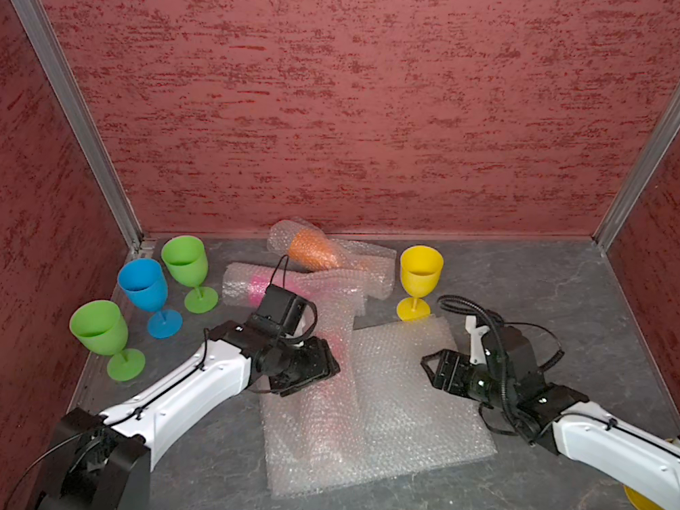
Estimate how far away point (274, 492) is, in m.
0.817
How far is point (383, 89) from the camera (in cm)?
94.3
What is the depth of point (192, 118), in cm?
100.9
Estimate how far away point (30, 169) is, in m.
0.863
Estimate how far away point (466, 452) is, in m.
0.874
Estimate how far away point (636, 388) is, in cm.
97.8
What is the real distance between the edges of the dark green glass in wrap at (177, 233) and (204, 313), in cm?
19.7
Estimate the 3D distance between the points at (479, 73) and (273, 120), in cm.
41.2
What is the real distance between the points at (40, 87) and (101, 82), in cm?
10.6
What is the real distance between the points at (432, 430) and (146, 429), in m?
0.571
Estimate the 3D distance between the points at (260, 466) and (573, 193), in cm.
92.1
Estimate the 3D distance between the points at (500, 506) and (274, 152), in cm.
82.0
